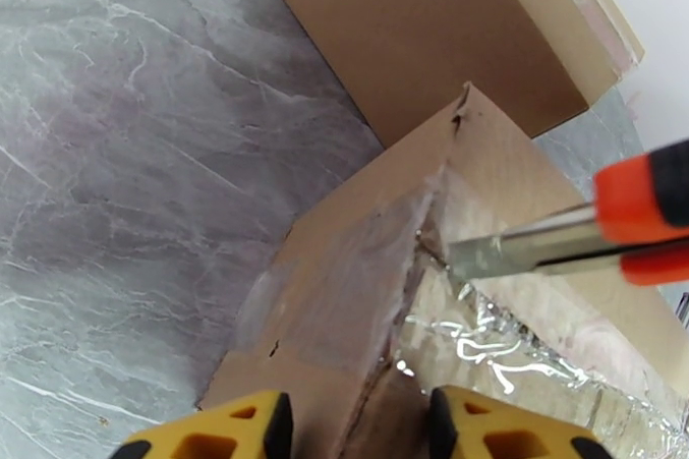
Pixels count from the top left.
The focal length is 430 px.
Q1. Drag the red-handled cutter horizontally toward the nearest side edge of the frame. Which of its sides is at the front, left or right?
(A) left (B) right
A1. B

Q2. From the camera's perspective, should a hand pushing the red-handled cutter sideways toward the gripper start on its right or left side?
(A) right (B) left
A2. A

